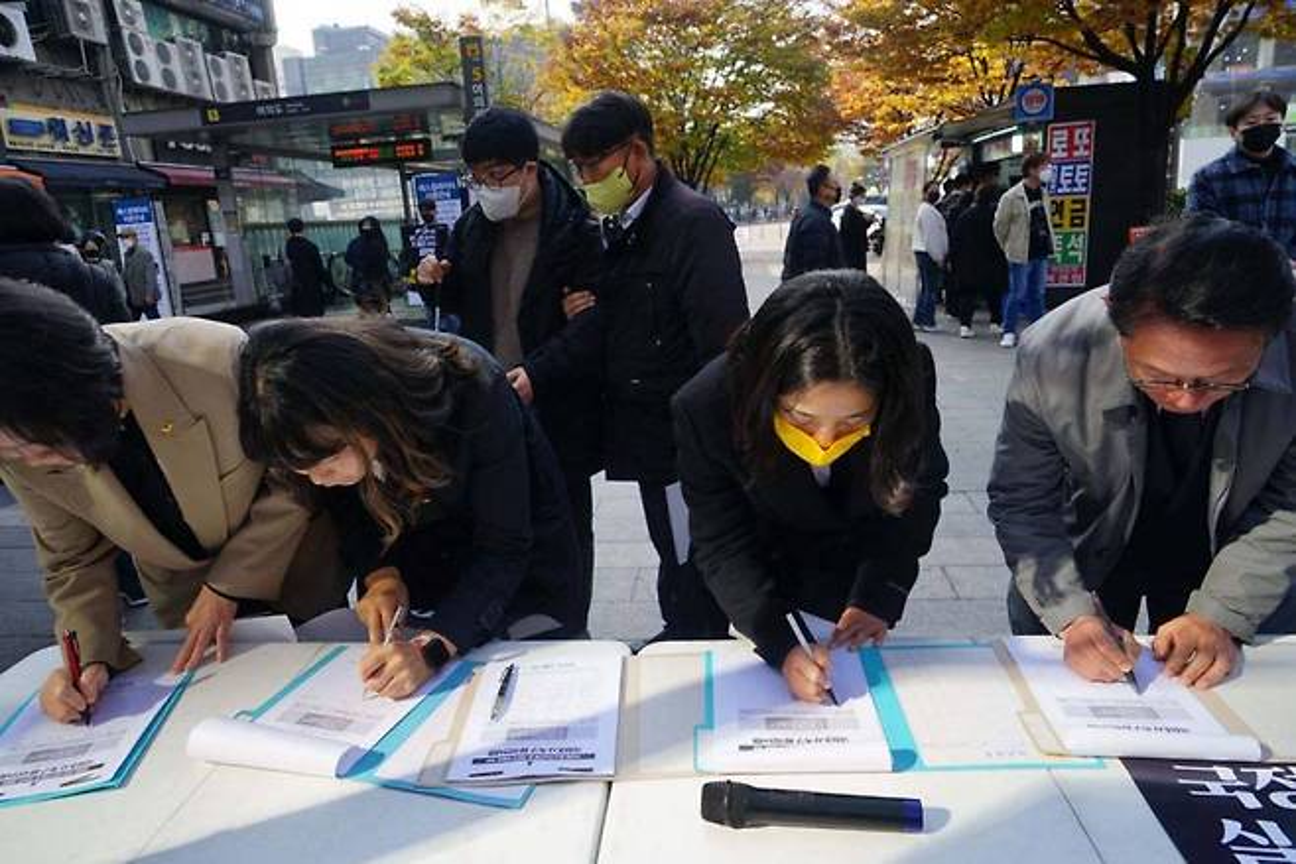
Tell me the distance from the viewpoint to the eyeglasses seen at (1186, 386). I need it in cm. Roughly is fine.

146 cm.

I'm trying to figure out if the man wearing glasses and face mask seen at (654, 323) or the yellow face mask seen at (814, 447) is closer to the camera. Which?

The yellow face mask.

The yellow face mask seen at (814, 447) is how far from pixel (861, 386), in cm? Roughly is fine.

12 cm.

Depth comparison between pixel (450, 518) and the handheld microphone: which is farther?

Pixel (450, 518).

